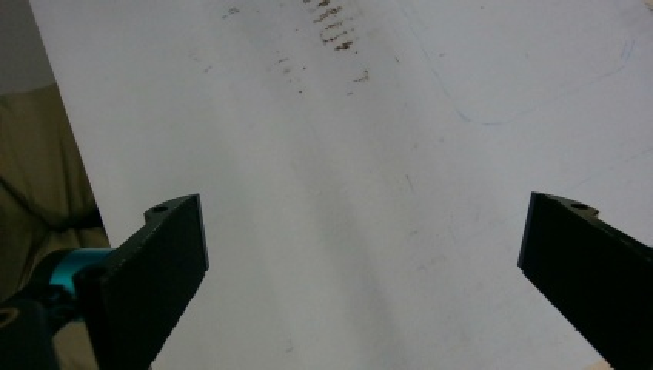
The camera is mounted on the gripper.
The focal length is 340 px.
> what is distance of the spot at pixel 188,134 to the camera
0.277 metres.
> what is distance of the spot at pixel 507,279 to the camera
0.261 metres.
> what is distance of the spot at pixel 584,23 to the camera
0.296 metres.
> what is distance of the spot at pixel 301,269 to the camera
0.261 metres.
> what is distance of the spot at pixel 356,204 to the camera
0.269 metres.
